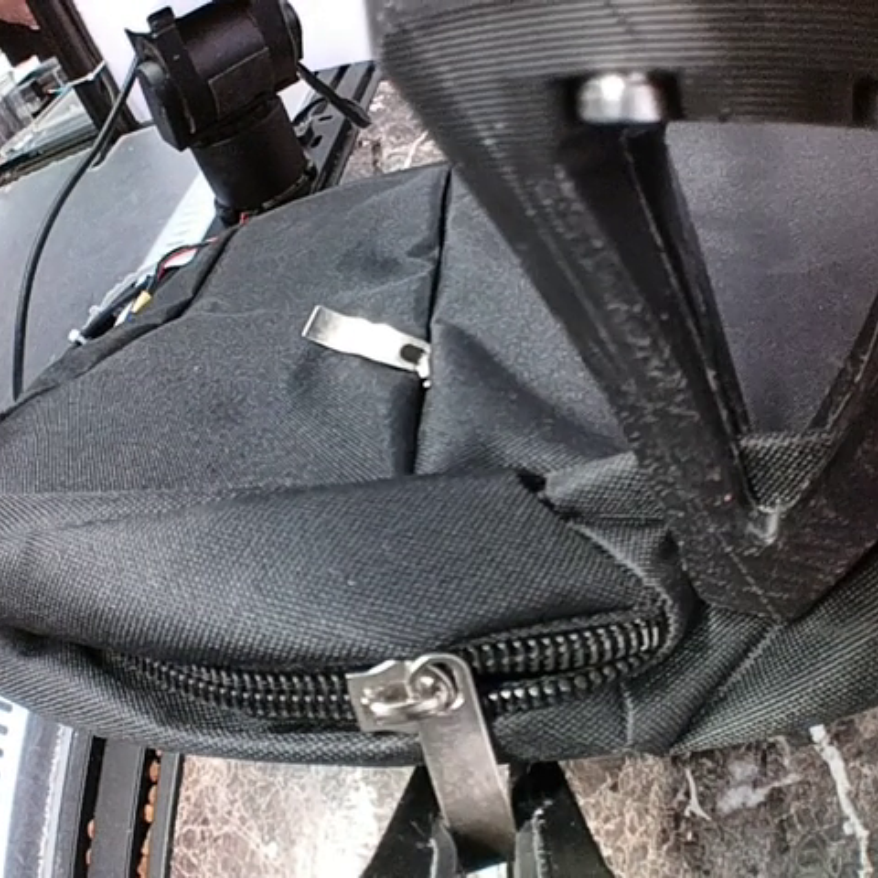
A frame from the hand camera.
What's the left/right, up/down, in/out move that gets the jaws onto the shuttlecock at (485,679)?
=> Not in the image
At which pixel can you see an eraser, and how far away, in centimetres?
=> Not in this picture
